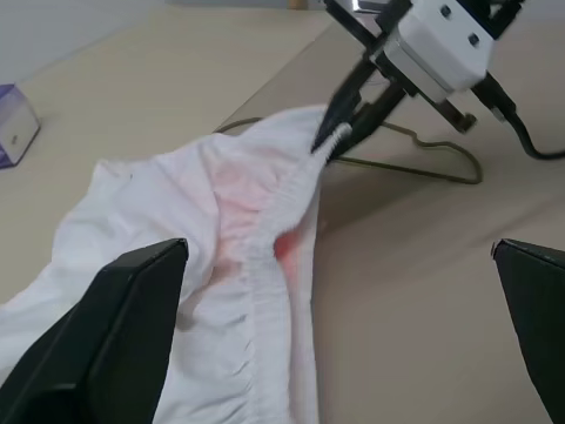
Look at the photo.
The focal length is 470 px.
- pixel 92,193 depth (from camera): 0.394 m
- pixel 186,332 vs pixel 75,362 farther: pixel 186,332
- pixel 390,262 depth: 0.316 m
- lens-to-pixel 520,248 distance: 0.092 m
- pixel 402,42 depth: 0.234 m
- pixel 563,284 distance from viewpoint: 0.078 m
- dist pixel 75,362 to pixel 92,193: 0.361 m
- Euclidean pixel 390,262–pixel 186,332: 0.143 m
